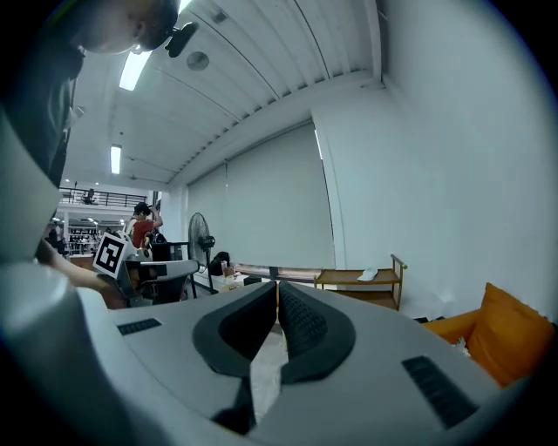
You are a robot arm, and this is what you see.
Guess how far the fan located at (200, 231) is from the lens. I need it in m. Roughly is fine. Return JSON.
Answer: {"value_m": 1.5}
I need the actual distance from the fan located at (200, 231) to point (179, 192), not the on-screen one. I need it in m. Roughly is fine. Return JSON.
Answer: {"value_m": 2.4}
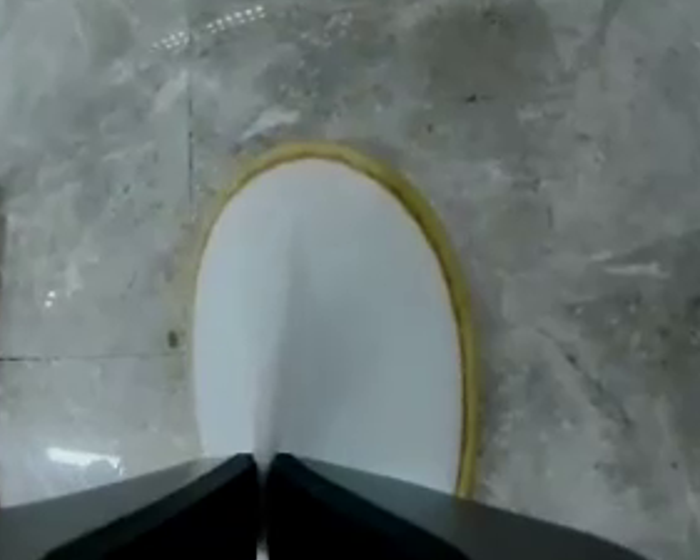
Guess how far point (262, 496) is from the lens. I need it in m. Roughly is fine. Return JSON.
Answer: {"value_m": 0.1}
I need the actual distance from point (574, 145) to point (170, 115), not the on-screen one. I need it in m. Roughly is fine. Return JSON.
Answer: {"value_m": 0.2}
